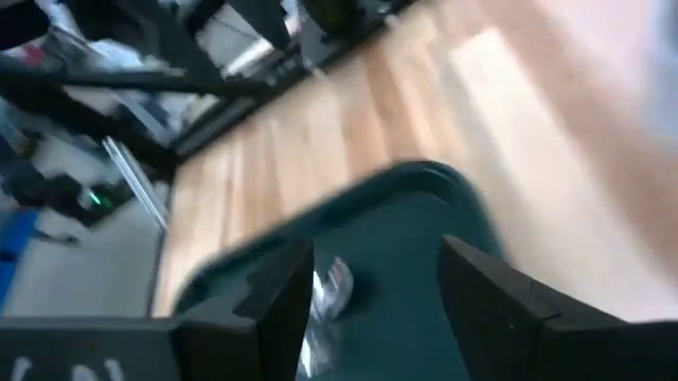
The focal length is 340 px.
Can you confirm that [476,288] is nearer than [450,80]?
Yes

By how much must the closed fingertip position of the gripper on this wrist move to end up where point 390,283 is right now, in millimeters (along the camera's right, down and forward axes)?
(28, 54, 166)

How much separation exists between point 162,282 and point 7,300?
6.552 ft

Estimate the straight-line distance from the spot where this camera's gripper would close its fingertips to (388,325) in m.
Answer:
0.175

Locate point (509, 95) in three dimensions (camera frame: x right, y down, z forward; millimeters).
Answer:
(141, -82, 289)

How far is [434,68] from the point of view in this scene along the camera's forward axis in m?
0.350

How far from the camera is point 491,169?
27.1cm

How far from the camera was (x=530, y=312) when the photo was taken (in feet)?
0.199

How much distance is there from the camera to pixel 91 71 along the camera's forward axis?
41.3 centimetres

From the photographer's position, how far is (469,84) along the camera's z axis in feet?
1.044

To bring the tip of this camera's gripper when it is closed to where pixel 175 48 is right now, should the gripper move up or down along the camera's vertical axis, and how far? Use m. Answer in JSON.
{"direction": "up", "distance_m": 0.100}

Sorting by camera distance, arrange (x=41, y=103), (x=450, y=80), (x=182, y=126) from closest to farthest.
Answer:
1. (x=450, y=80)
2. (x=41, y=103)
3. (x=182, y=126)

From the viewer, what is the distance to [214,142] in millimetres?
549

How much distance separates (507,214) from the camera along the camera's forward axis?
249mm

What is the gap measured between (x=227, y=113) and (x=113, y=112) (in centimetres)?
15.1

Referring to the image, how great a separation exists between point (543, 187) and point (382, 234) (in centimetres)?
12.8

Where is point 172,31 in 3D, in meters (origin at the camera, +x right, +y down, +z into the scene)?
(-0.093, -0.089, 0.187)

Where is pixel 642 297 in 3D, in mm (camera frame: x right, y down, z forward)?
(167, 58, 189)

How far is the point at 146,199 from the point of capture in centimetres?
50.5

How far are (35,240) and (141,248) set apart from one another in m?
0.624

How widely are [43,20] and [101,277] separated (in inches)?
98.12

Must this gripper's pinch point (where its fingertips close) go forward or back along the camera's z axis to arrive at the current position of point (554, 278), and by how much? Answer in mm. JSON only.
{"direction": "forward", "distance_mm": 107}

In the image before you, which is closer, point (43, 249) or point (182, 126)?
point (182, 126)

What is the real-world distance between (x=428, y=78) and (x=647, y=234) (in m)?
0.225

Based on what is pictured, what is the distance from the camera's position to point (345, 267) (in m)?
0.298

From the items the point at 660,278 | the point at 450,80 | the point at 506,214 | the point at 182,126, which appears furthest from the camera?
the point at 182,126
